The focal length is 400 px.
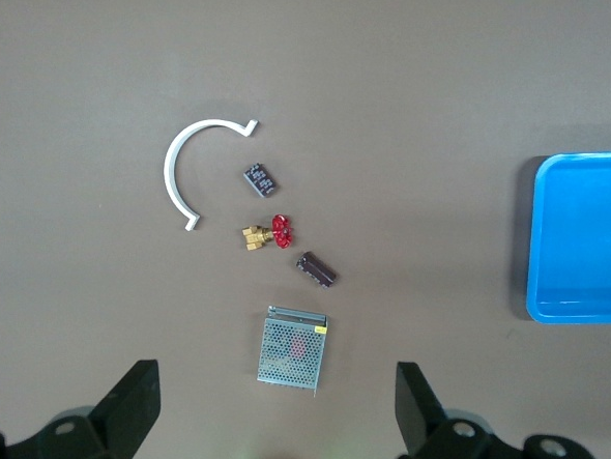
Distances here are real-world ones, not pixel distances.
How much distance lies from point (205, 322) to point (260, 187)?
25.3 cm

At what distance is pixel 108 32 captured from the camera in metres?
0.605

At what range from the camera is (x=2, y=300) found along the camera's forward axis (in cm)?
68.0

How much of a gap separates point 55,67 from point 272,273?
18.35 inches

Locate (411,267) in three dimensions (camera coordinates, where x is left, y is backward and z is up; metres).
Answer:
(-0.172, -0.652, -0.062)

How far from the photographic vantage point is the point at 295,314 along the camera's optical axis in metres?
0.660

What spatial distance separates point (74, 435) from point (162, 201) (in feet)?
1.901

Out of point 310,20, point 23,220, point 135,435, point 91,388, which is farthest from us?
point 91,388

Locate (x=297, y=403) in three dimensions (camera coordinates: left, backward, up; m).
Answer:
(0.014, -0.697, -0.304)

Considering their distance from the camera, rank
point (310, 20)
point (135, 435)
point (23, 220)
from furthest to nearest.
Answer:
point (23, 220)
point (310, 20)
point (135, 435)

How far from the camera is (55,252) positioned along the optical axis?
2.179 feet

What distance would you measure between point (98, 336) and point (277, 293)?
32.1cm

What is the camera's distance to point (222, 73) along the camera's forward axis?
61.0cm

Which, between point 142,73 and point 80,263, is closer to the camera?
point 142,73

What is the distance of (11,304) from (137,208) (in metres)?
0.286

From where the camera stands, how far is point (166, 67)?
2.004ft

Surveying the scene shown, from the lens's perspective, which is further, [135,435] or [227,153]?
[227,153]

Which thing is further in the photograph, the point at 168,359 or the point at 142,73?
the point at 168,359

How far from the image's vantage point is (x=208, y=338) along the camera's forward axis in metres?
0.682

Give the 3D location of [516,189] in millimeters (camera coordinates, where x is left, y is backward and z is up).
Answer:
(-329, -626, 63)

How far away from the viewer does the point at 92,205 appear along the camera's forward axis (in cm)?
65.0

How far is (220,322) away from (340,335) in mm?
204

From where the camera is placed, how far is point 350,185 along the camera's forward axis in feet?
2.076
